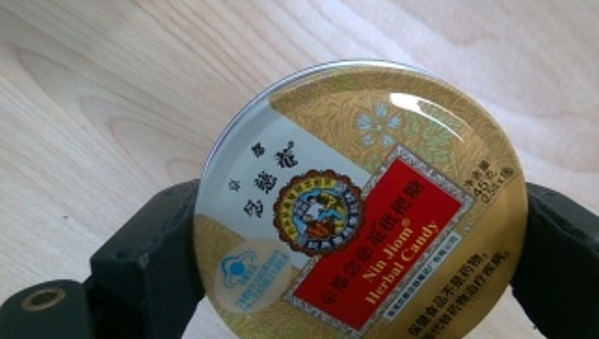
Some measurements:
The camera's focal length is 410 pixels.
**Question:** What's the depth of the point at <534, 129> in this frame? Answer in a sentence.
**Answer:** In this image, the depth of the point at <534, 129> is roughly 0.172 metres.

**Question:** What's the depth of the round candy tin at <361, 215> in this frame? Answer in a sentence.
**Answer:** In this image, the depth of the round candy tin at <361, 215> is roughly 0.071 metres.

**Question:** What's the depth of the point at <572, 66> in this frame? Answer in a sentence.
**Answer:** In this image, the depth of the point at <572, 66> is roughly 0.168 metres.

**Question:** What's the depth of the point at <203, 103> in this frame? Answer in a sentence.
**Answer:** In this image, the depth of the point at <203, 103> is roughly 0.171 metres.

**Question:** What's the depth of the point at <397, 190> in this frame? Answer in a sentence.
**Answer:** In this image, the depth of the point at <397, 190> is roughly 0.069 metres.

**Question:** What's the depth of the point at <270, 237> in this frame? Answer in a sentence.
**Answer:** In this image, the depth of the point at <270, 237> is roughly 0.073 metres.

